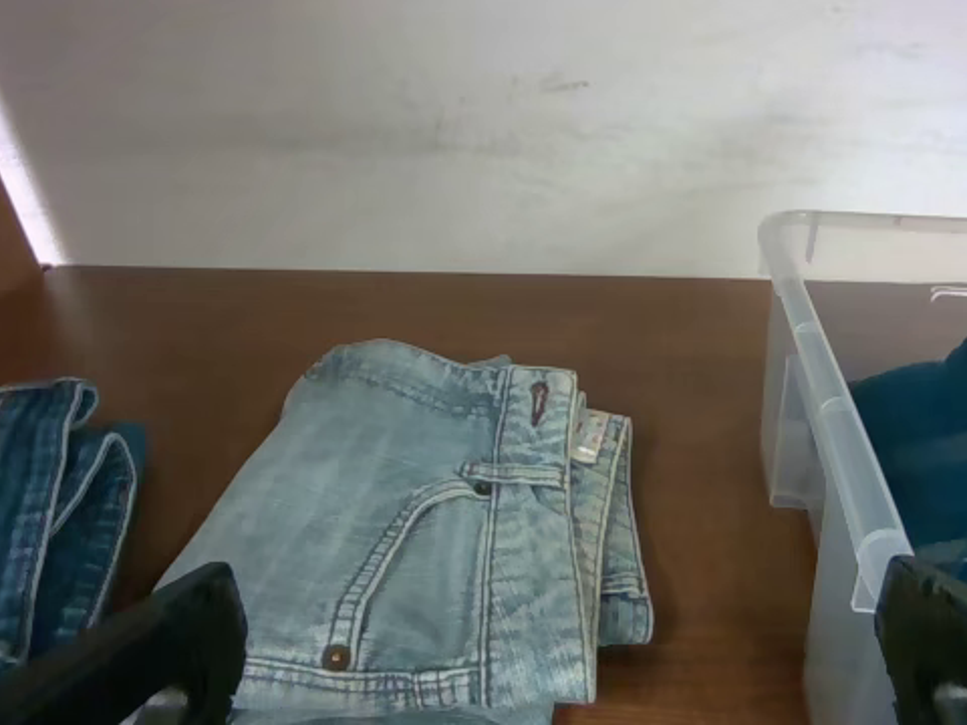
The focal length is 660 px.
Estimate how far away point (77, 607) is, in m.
0.264
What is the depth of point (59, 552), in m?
0.280
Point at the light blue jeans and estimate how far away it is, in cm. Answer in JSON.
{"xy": [413, 526], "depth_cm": 29.7}
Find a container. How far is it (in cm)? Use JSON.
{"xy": [893, 282], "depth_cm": 35.9}
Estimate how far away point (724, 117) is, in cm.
55.4
